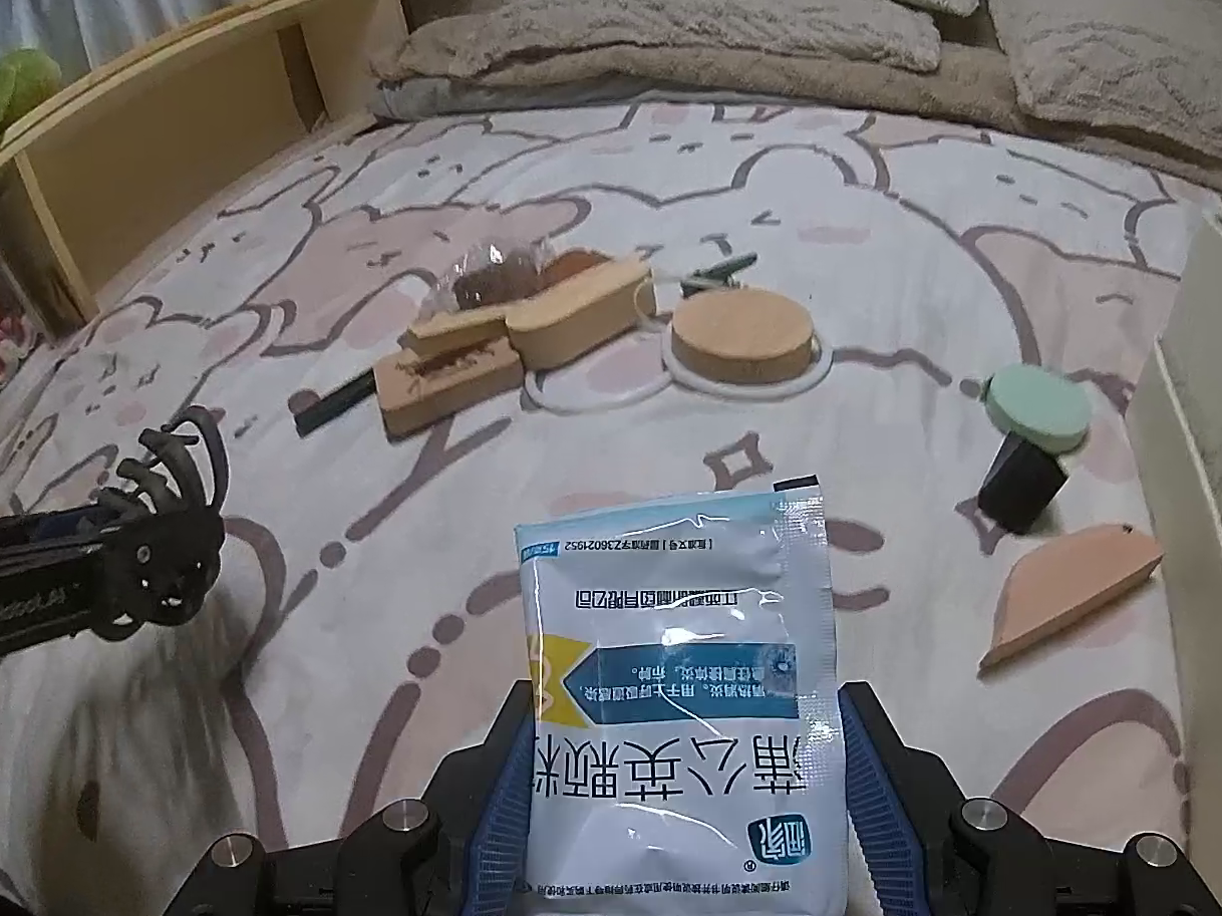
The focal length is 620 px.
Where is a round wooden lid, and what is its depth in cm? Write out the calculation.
Position in the image: (739, 340)
Edge pixels: (671, 336), (817, 336)
Size in the image = 817 - 671 = 146 px
True size ≈ 6.6 cm
Depth = focal length × true size / size in the image = 620 × 6.6 / 146 = 28.0 cm
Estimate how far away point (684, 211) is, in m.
0.410
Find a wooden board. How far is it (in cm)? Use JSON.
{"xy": [448, 380], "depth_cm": 27.8}
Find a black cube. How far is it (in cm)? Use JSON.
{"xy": [1020, 481], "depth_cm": 20.4}
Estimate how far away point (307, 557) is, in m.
0.231
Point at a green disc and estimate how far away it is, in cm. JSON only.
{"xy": [1035, 405], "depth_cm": 23.8}
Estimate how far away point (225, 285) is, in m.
0.439
